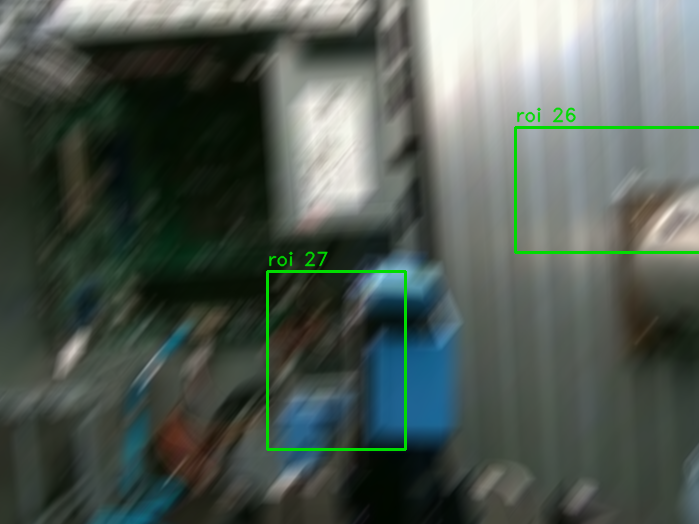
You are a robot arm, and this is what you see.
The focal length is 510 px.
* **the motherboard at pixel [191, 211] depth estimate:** 48.3 cm.
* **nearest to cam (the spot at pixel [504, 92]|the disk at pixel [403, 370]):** The disk at pixel [403, 370].
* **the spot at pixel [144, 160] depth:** 48.3 cm.
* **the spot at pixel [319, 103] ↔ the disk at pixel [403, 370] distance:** 26.2 cm.
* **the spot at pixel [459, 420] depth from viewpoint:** 50.7 cm.
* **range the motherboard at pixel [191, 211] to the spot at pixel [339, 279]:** 15.6 cm.
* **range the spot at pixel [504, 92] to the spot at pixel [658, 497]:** 43.8 cm.
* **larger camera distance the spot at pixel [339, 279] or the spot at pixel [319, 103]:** The spot at pixel [339, 279].
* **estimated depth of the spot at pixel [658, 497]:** 50.4 cm.
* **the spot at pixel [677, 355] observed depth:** 49.8 cm.
